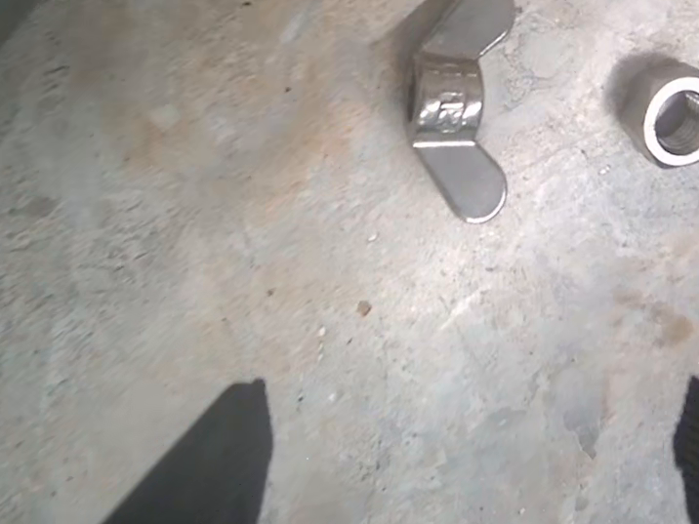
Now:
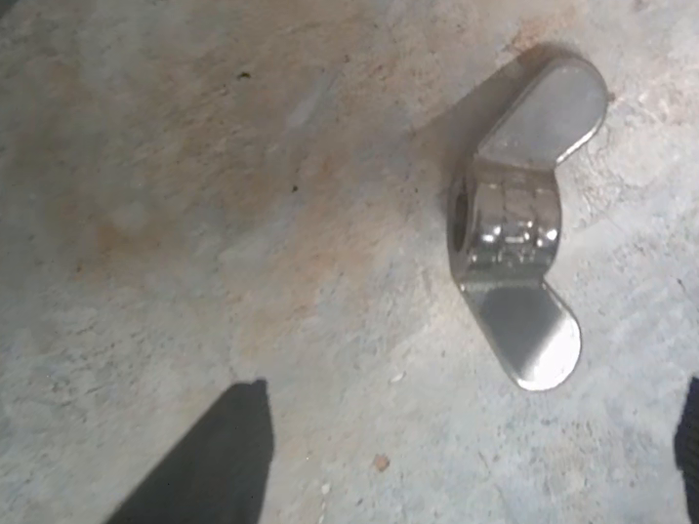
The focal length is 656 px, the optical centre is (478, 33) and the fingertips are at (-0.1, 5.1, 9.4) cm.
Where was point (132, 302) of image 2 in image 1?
[168, 183]
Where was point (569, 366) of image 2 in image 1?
[498, 204]
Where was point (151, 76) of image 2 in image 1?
[178, 7]
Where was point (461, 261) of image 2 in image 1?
[412, 129]
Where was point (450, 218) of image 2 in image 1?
[404, 105]
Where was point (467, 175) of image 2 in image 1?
[414, 68]
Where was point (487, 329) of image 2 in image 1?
[434, 180]
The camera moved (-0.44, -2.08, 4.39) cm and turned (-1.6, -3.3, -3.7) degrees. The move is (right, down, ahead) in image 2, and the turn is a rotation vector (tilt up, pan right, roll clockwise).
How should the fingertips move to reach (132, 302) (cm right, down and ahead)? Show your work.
In image 1: (168, 183)
Lens distortion: small
Corrected for the turn = (168, 183) rotated by (1.6, 3.3, 3.7) degrees = (206, 142)
Disparity in y = 142 - 302 = -160 px
Pixels from centre = 142 - 33 = 109 px
Depth = (focal length · move down - pixels from centre · move ahead) / disparity = (656 · (-2.08) - 109 · 4.39) / (-160) = (-1364.48 - 478.51) / (-160) = -1842.99 / (-160) = 11.5 cm
Right of the camera ≈ -6.0 cm
Down from the camera ≈ 4.4 cm
From the fingertips = (right, down, depth) - fingertips = (-6.0, 4.4, 11.5) - (-0.1, 5.1, 9.4) = (-5.9, -0.7, 2.1) cm
Would the fingertips close on that exact spot? no
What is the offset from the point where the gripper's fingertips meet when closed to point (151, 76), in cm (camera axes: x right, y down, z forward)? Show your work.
In image 1: (178, 7)
Lens distortion: small
Corrected for the turn = (178, 7) rotated by (1.6, 3.3, 3.7) degrees = (225, -28)
Disparity in y = -28 - 76 = -104 px
Pixels from centre = -28 - 33 = -61 px
Depth = (focal length · move down - pixels from centre · move ahead) / disparity = (656 · (-2.08) - (-61) · 4.39) / (-104) = (-1364.48 - (-267.79)) / (-104) = -1096.69 / (-104) = 10.5 cm
Right of the camera = (x - centre x) · depth / focal length = (151 - 478) · 10.5 / 656 = -5.2 cm
Down from the camera = (y - centre y) · depth / focal length = (76 - 33) · 10.5 / 656 = 0.7 cm
From the fingertips = (right, down, depth) - fingertips = (-5.2, 0.7, 10.5) - (-0.1, 5.1, 9.4) = (-5.1, -4.4, 1.1) cm
Would the fingertips close on that exact spot? no
